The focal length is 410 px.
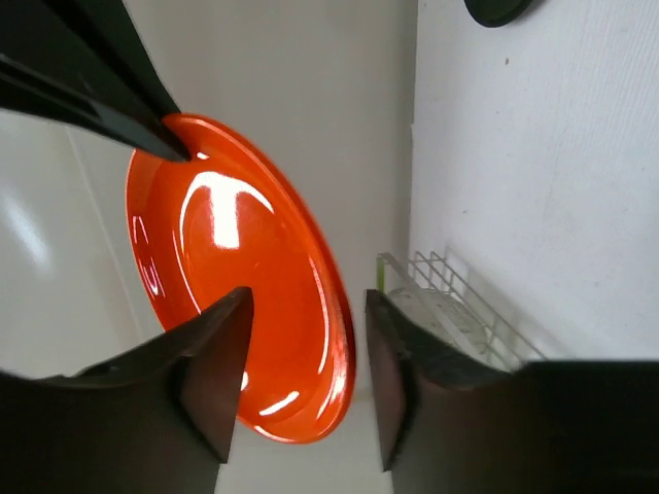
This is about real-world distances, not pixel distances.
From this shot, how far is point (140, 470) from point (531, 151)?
0.471 m

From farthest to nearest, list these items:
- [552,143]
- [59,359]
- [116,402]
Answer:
[59,359], [552,143], [116,402]

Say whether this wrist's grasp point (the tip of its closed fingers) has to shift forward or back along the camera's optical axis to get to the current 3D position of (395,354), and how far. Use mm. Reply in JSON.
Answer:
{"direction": "back", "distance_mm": 65}

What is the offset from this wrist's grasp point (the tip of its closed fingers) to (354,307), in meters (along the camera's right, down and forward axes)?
(0.074, 0.101, 0.700)

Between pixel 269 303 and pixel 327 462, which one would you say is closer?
pixel 269 303

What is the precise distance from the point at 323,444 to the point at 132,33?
2.864ft

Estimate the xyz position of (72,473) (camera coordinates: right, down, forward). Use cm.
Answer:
(-3.1, 2.8, 5.1)

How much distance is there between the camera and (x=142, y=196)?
204 millimetres

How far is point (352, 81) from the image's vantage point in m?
0.636

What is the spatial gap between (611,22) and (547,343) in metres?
0.326

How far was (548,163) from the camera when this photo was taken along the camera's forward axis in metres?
0.415

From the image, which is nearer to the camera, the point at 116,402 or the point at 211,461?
the point at 116,402

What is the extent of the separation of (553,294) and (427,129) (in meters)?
0.321

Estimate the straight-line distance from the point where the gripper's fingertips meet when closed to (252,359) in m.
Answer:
0.060

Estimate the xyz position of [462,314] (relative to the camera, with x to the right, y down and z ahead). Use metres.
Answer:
(0.197, 0.089, 0.565)

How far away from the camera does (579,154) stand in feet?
1.235

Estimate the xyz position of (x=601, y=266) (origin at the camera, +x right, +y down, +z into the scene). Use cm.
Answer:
(26.2, 1.4, 37.5)

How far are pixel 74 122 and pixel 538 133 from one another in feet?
1.390

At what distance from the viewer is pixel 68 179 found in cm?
58.7

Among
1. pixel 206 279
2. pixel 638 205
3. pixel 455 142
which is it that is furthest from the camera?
pixel 455 142

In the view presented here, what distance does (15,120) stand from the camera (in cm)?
53.6

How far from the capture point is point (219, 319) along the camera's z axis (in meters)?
0.107

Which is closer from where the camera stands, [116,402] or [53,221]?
[116,402]

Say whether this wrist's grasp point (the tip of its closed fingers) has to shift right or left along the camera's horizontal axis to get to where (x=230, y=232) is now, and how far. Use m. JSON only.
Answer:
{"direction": "left", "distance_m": 0.038}

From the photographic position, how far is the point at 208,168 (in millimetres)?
176

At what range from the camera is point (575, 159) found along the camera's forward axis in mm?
381

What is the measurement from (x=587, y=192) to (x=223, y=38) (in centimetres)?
49.1
